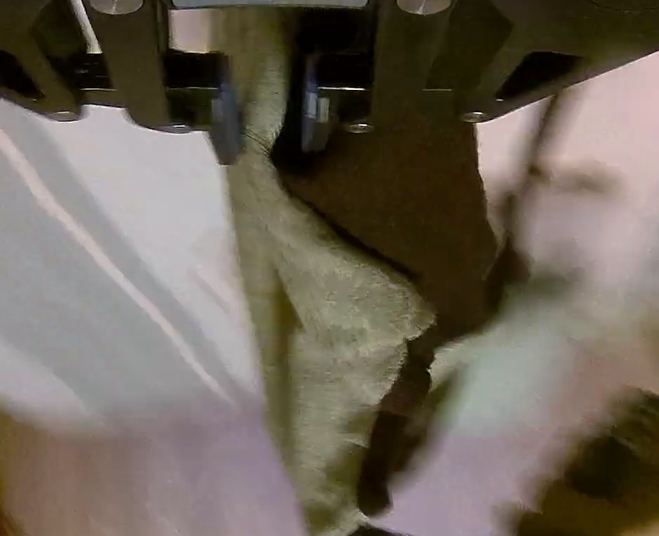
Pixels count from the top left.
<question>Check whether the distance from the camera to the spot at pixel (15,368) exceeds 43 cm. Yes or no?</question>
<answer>Yes</answer>
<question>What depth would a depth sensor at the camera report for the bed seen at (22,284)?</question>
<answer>About 74.6 cm</answer>
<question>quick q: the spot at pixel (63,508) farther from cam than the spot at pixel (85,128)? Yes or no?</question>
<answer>Yes</answer>
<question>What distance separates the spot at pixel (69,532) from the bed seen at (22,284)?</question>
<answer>About 111.3 cm</answer>
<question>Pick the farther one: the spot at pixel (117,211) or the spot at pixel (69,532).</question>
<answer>The spot at pixel (69,532)</answer>
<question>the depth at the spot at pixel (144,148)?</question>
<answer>About 58.9 cm</answer>
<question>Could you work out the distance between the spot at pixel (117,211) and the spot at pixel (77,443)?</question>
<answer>About 124.9 cm</answer>
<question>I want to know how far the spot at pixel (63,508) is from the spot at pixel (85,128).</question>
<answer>About 144.3 cm</answer>
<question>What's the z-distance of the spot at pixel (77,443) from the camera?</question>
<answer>About 155.4 cm</answer>
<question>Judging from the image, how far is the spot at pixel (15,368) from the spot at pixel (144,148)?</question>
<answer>About 69.6 cm</answer>
